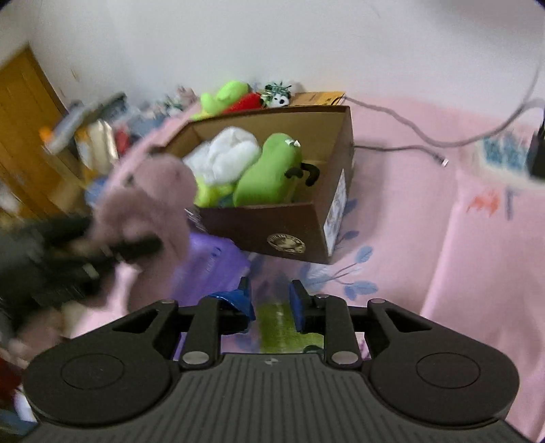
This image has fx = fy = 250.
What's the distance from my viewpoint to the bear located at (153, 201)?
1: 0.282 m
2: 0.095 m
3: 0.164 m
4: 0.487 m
3
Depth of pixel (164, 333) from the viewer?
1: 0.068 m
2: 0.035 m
1
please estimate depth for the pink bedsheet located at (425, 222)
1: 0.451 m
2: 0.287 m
2
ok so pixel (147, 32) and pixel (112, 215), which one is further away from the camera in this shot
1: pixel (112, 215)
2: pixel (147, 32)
2
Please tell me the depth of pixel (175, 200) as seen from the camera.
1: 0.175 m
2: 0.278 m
1
